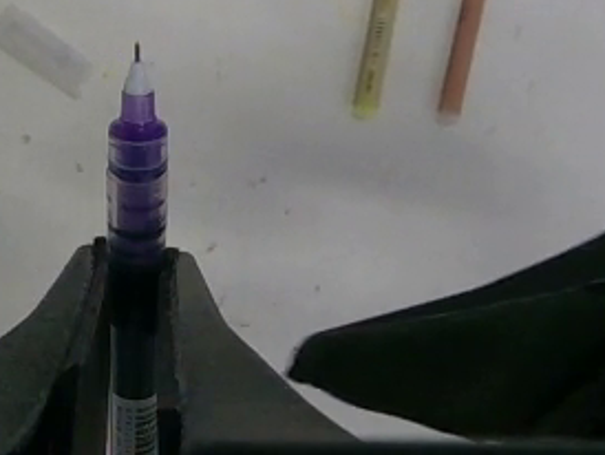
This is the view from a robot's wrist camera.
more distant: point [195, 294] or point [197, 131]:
point [197, 131]
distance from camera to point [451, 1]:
48.7 cm
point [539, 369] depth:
20.8 cm
